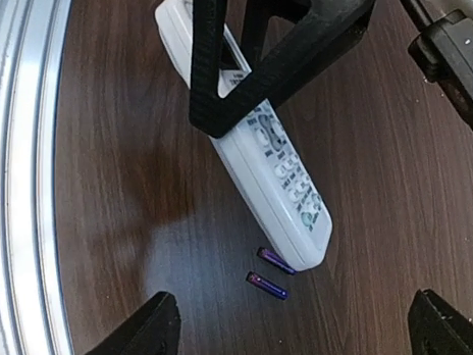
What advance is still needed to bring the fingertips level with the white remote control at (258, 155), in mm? Around 55 mm.
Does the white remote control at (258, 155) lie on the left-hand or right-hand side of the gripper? Left.
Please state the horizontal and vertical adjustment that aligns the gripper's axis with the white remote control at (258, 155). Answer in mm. Left: 14 mm; up: 24 mm.
